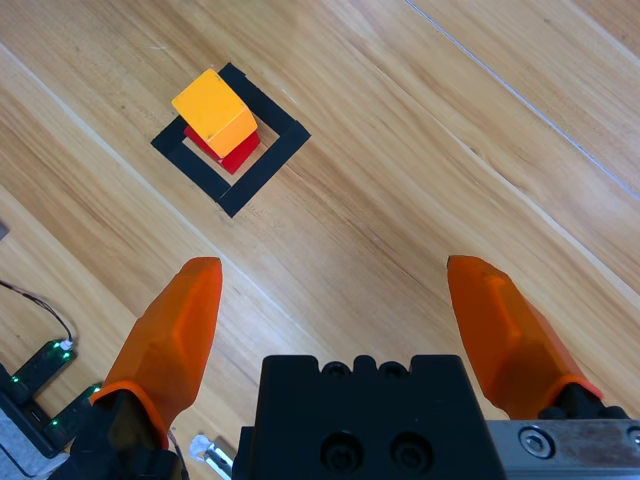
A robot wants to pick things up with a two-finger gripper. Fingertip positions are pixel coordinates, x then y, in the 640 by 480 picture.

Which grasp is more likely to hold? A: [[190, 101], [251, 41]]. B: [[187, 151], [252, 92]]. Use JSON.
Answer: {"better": "B", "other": "finger_hits_object"}

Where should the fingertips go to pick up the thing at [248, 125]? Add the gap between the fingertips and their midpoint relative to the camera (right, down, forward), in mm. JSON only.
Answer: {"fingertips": [[189, 148], [248, 95]], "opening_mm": 61, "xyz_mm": [-77, -97, 299]}

